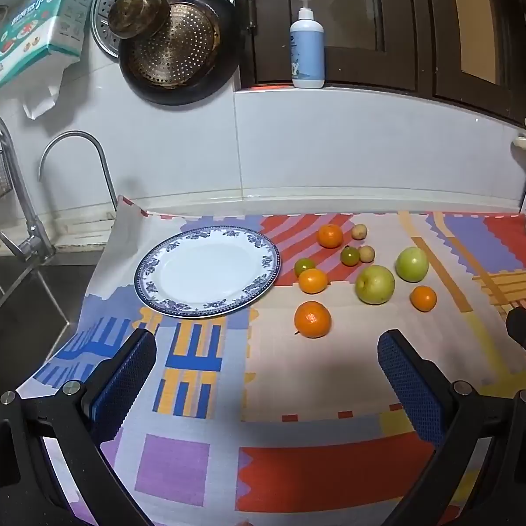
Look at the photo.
<question>Does the left side of the frame lie nearer to the tap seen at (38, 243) than the right side does?</question>
<answer>yes</answer>
<question>If a laser pointer's dot moved from the orange seen at (312, 317) to the tap on a screen displaying this picture, would it travel right or left?</question>
<answer>left</answer>
<question>Flicking between left and right images of a stereo camera here, which would appear to jump more: the orange seen at (312, 317) or the tap?</question>
<answer>the orange</answer>
<question>If a portrait-mode effect kept the foreground crisp and blurred the background, which of the orange seen at (312, 317) or the tap would end up sharper?</question>
<answer>the orange</answer>
